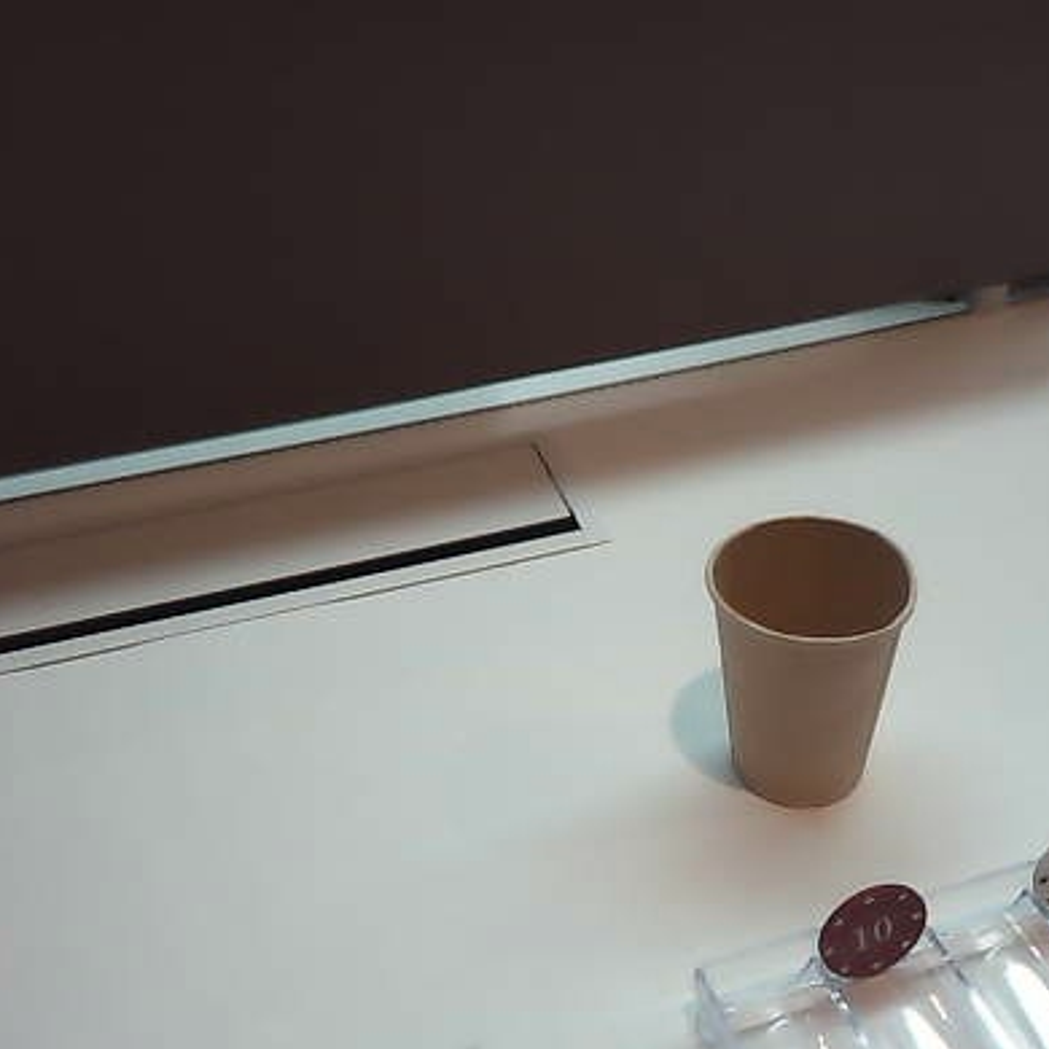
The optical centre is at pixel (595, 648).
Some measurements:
How is the tan paper cup positioned relative to the camera? Give its x, y, z in centimetres, where the axes are x right, y down, z forward.
(8.3, -2.3, 47.5)
